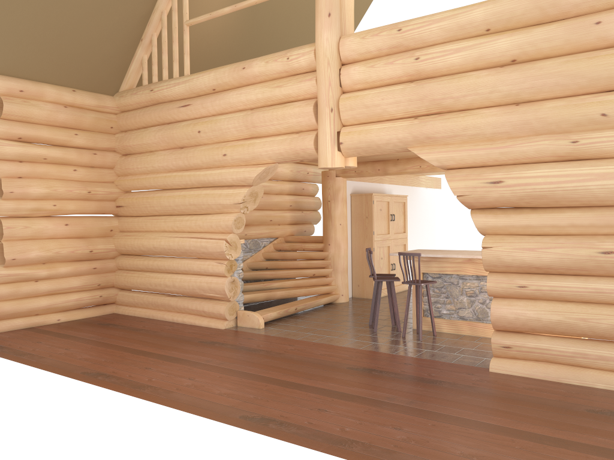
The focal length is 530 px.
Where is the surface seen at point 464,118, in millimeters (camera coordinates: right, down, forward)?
(1942, -1380, 6561)

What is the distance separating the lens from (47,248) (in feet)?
31.5

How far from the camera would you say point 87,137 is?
1023cm

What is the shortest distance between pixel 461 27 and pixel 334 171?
531cm

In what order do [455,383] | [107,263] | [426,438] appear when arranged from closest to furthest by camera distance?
[426,438], [455,383], [107,263]

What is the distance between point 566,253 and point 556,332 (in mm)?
921

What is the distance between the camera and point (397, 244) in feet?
42.7

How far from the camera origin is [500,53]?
6359mm

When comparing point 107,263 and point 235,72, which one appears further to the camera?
point 107,263

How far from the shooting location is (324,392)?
18.7 ft

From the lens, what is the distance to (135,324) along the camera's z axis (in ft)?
31.4

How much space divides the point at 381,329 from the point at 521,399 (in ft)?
11.8

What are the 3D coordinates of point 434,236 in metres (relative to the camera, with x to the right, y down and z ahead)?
(3.94, 0.19, 16.46)

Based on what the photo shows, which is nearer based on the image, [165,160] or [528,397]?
[528,397]

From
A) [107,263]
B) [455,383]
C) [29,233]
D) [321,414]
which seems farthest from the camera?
[107,263]

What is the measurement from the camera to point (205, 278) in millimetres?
9309

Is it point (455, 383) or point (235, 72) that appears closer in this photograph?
point (455, 383)

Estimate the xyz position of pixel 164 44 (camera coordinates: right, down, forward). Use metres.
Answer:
(-2.70, -3.51, 10.07)

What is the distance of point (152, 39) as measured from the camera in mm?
10253

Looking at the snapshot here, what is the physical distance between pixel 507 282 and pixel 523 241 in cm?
52

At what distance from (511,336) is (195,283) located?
539 centimetres

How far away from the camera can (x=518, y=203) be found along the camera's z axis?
20.5ft

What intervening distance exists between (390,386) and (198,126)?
566cm
